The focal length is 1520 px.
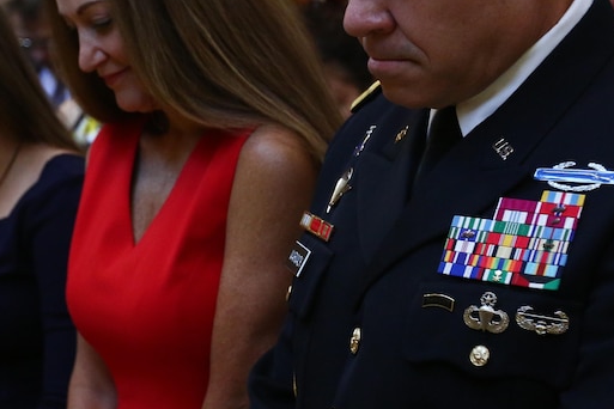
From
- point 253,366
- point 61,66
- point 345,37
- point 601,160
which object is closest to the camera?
point 601,160

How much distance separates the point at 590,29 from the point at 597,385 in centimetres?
37

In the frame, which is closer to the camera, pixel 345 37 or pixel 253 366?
pixel 253 366

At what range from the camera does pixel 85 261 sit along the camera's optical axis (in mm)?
2131

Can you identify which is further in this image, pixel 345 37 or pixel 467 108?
pixel 345 37

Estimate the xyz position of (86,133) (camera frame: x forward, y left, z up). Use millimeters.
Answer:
(3945, 575, 186)

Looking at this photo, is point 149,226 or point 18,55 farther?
point 18,55

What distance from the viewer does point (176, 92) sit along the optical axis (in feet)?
6.66

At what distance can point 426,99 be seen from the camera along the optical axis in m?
1.51

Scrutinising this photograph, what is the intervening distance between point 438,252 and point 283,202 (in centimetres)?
52

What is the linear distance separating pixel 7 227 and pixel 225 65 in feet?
1.79

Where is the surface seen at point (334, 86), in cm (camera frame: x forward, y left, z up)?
(328, -6, 25)

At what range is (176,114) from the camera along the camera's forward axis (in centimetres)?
210

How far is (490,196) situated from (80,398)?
0.94 m

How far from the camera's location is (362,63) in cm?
330

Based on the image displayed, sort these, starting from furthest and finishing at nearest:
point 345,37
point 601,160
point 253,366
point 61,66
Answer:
point 345,37
point 61,66
point 253,366
point 601,160

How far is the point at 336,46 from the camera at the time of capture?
327 centimetres

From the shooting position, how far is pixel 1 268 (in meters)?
2.37

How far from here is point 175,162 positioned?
217cm

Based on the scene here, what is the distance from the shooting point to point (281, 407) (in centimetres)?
175

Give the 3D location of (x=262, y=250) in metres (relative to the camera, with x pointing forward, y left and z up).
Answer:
(1.97, 0.06, -0.06)

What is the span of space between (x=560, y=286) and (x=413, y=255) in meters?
0.17

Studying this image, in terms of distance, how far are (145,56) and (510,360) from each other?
2.67 ft
